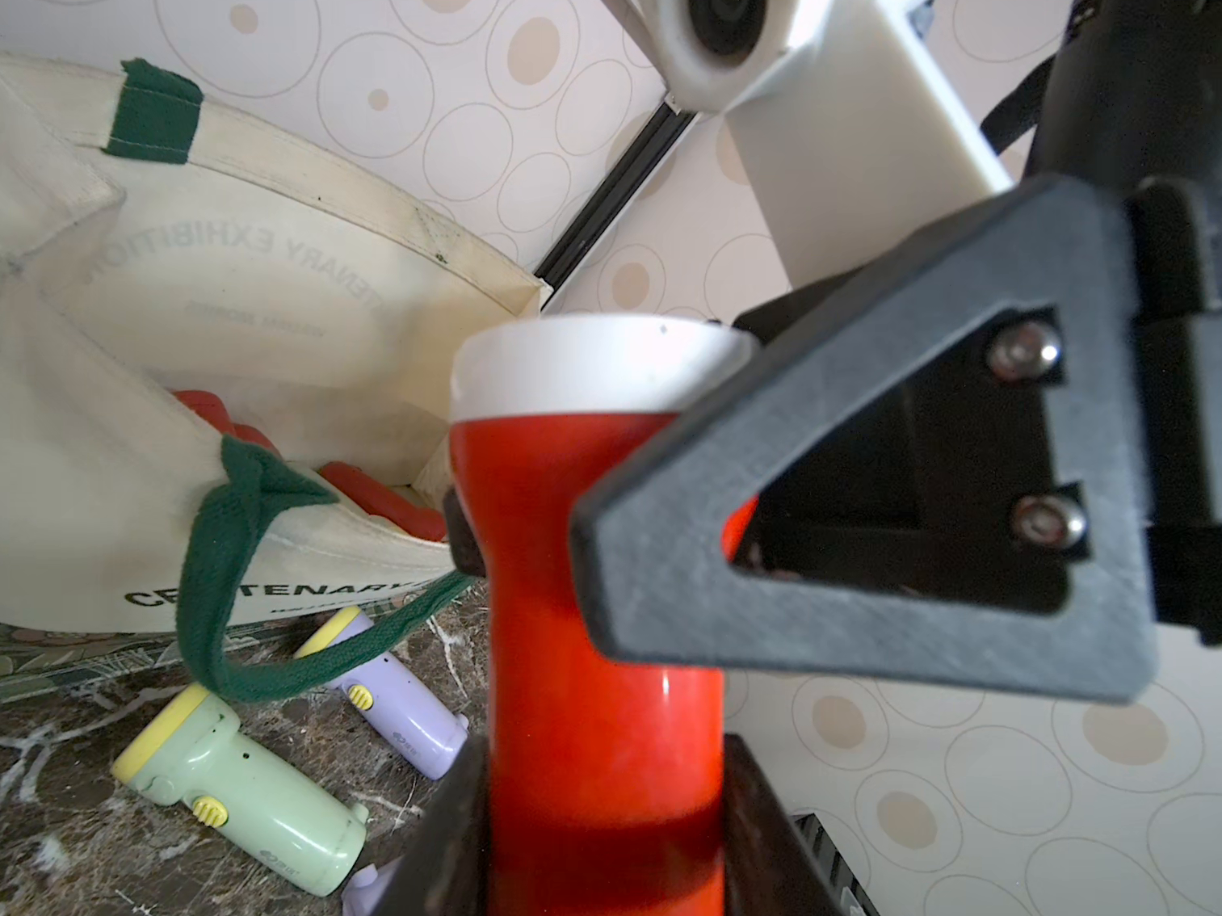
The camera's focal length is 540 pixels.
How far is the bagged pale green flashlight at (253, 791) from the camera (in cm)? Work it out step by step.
Actual size ≈ 11.8 cm
Edges: (148, 726), (357, 855)
Apparent size = √((357 - 148)² + (855 - 726)²) = 246 px
Distance = focal length × actual size / apparent size = 540 × 11.8 / 246 = 25.9 cm
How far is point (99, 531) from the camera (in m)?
0.178
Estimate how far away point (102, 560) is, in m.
0.186
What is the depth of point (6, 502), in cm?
17.2
